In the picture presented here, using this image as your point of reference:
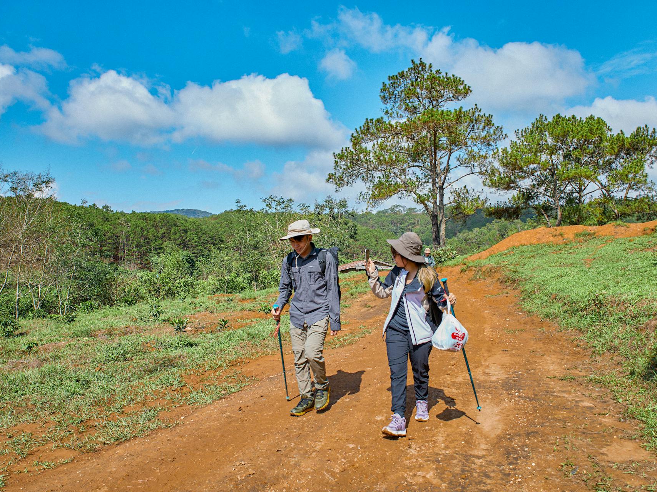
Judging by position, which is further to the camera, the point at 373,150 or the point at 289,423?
the point at 373,150

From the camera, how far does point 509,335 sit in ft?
22.8

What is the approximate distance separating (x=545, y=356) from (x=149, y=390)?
5.65 metres

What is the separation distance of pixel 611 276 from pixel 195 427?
858cm

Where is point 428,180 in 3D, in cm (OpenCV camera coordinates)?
(626, -412, 2400)

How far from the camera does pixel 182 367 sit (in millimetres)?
6746

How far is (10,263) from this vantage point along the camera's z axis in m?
16.1

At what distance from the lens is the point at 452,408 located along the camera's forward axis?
3931mm

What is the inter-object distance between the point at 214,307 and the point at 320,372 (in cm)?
1161

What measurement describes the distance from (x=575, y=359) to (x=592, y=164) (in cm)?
2416

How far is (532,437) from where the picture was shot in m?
3.23

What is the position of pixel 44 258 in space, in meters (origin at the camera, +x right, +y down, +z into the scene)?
(-12.37, 0.54, 17.37)

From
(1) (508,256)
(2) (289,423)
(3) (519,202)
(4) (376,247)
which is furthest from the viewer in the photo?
(4) (376,247)

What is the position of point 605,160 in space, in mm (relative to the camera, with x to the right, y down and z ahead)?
(17716, -5454, 24234)

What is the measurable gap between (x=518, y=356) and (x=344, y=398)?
283 cm

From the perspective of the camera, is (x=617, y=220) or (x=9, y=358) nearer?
(x=9, y=358)

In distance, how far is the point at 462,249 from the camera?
46872mm

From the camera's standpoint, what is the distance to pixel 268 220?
31.2m

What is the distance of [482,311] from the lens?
30.9 ft

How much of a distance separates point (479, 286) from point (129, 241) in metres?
65.2

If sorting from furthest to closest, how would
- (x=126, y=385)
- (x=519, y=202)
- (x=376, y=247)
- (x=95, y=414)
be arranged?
(x=376, y=247), (x=519, y=202), (x=126, y=385), (x=95, y=414)

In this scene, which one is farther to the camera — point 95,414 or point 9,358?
point 9,358

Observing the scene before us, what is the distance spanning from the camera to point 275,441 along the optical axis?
11.8 feet
